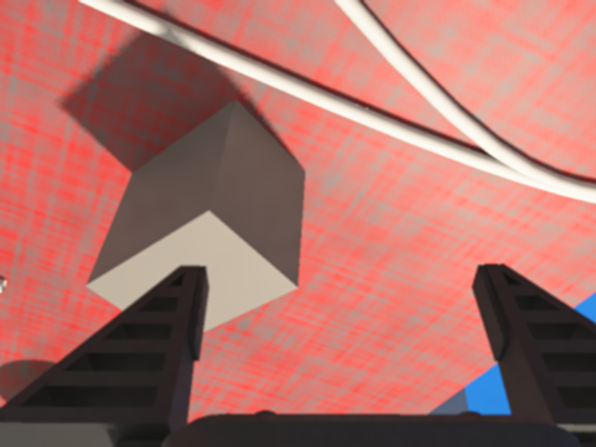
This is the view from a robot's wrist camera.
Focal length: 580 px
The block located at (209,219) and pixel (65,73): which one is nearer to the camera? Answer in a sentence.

The closer one is the block located at (209,219).

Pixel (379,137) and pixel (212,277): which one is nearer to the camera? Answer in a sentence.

The closer one is pixel (212,277).

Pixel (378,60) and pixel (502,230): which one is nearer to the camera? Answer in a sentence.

The closer one is pixel (378,60).

